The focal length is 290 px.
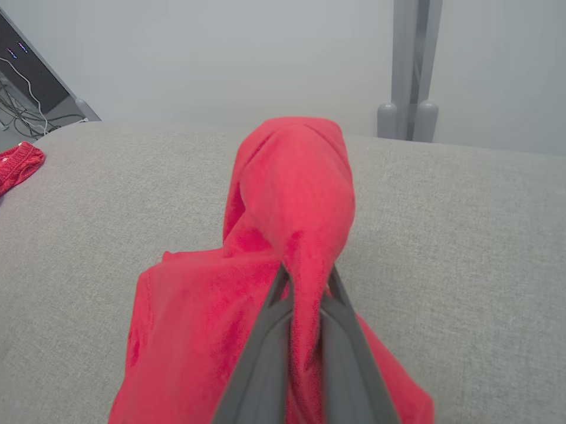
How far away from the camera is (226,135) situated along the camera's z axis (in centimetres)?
40.7

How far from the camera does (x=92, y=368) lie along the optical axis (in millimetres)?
225

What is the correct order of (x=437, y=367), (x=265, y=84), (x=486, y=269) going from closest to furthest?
(x=437, y=367) < (x=486, y=269) < (x=265, y=84)

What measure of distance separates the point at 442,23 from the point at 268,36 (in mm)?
295

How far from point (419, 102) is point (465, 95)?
0.077 meters

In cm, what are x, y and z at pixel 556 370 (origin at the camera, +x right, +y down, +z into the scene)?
(16.2, 9.4, 15.0)

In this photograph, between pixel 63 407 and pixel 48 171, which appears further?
pixel 48 171

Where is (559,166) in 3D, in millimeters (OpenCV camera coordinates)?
(258, -44, 254)

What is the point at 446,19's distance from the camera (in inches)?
17.05

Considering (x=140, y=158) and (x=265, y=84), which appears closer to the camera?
(x=140, y=158)

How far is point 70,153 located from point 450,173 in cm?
53.5

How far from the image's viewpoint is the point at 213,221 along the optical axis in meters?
0.290

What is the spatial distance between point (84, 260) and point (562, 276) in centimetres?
41.2

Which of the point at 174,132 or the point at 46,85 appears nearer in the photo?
the point at 174,132

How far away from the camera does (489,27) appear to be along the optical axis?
0.415 meters

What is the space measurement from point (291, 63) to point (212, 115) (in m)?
0.287

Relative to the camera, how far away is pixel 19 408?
0.224 meters

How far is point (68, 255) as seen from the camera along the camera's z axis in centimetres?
31.2

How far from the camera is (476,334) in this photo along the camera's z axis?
0.172 metres

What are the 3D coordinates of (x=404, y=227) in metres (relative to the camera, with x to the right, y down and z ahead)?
(0.101, 0.013, 0.237)

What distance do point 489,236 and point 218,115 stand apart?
0.700 metres

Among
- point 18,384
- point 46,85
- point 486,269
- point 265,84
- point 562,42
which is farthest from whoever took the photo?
point 46,85

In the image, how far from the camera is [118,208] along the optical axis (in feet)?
1.122
